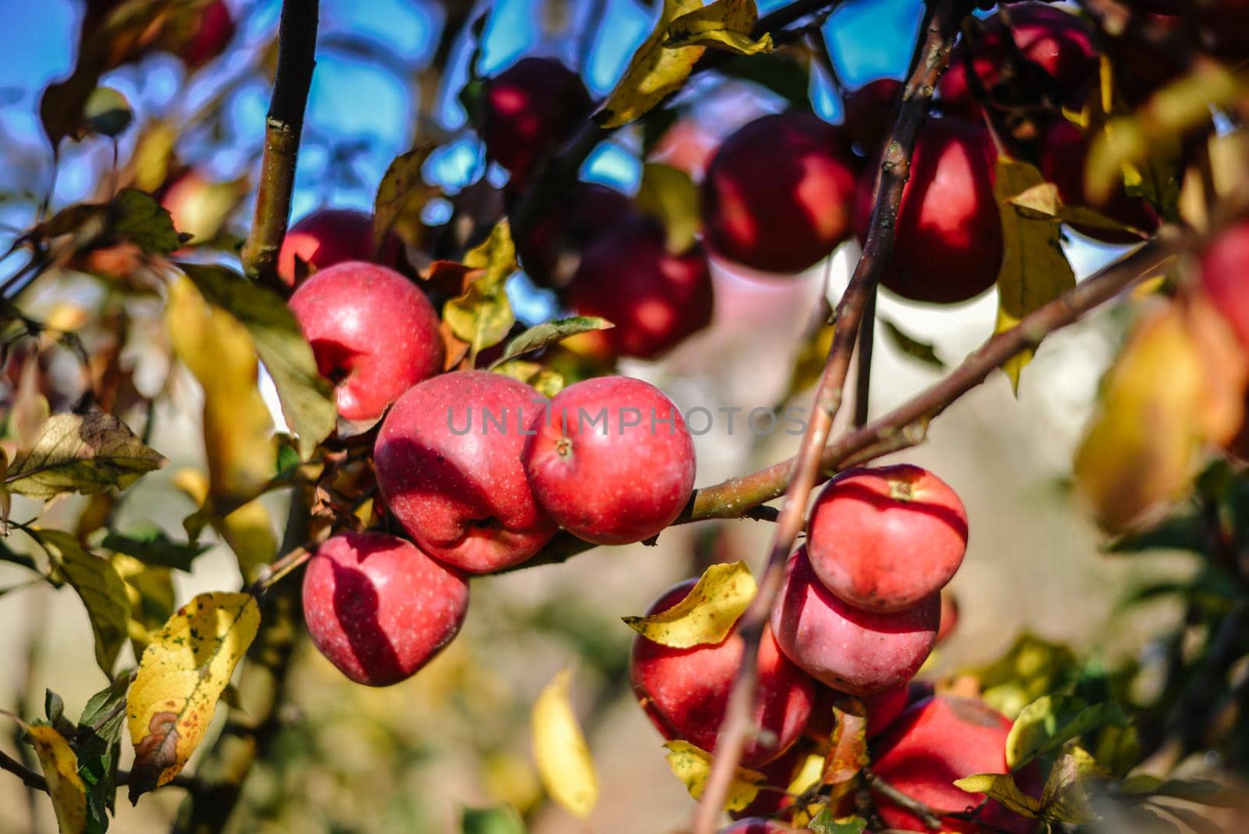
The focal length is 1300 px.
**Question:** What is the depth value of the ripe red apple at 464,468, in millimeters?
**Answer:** 448 mm

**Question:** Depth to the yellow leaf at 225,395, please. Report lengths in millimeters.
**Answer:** 357 mm

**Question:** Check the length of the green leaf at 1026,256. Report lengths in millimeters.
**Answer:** 82 mm

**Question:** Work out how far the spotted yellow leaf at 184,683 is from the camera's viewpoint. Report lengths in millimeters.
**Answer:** 459 mm

